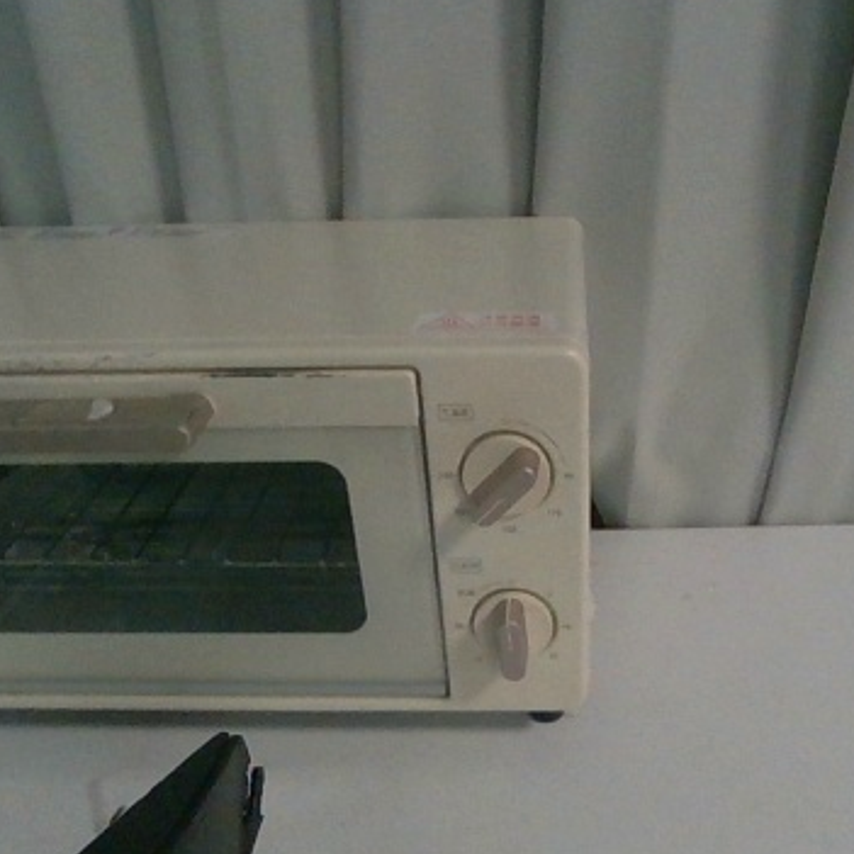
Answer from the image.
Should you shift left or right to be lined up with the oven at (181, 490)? left
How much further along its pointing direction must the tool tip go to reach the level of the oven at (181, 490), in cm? approx. 28.2 centimeters
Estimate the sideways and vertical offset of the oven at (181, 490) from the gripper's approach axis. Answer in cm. 15.1 centimeters left and 12.0 centimeters down
